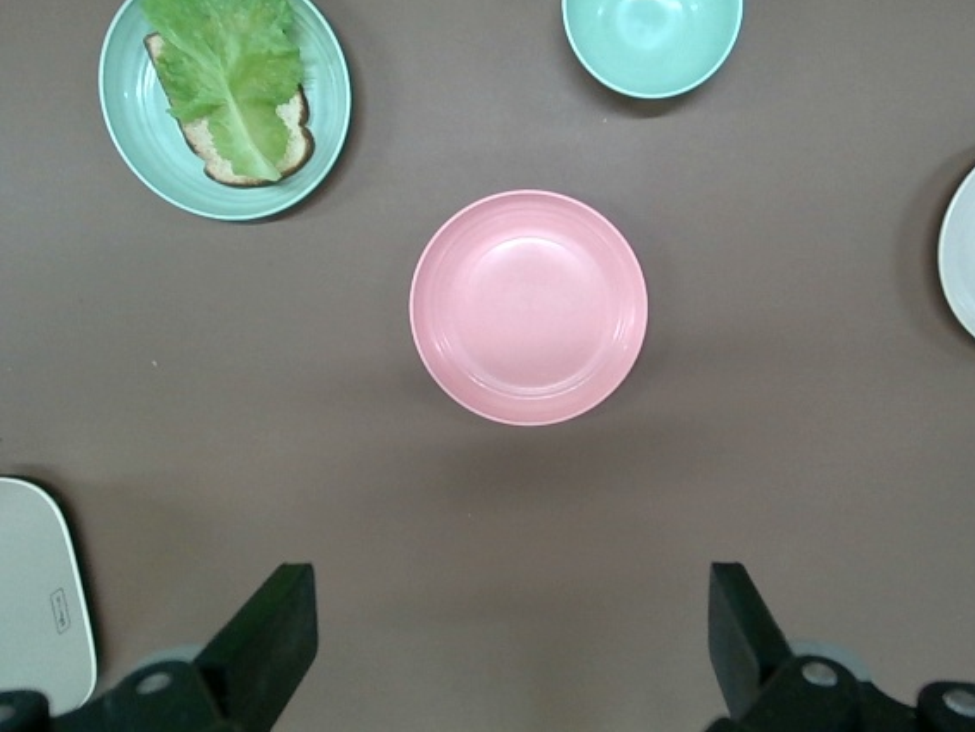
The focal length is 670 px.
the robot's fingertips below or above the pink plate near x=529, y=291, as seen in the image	below
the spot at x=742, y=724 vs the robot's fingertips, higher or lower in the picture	lower
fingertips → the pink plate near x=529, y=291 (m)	0.421
